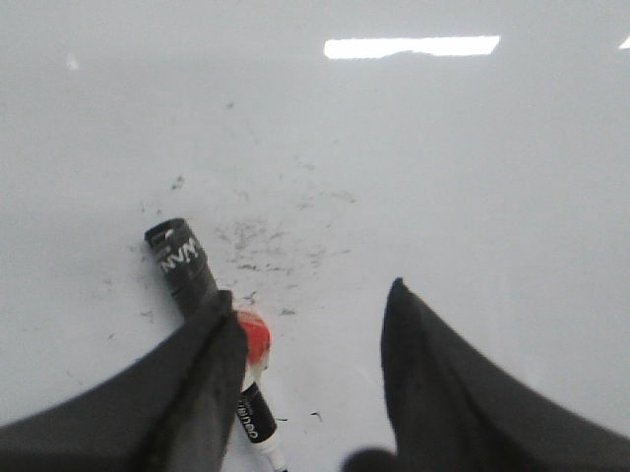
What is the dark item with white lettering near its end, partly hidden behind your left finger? It looks like a black marker.
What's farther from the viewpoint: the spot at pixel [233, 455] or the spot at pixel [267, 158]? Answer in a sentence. That's the spot at pixel [233, 455].
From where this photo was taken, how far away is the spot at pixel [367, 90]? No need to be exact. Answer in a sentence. It's 22 centimeters away.
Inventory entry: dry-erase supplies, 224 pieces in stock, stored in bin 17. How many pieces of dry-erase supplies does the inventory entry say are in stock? 224 pieces
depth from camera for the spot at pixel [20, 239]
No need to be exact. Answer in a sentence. I'd say 23 centimeters.
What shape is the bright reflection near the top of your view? It is a long, thin horizontal strip.
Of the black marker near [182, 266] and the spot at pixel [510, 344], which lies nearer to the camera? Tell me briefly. Should be the black marker near [182, 266].
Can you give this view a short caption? Marker on a smudged white surface
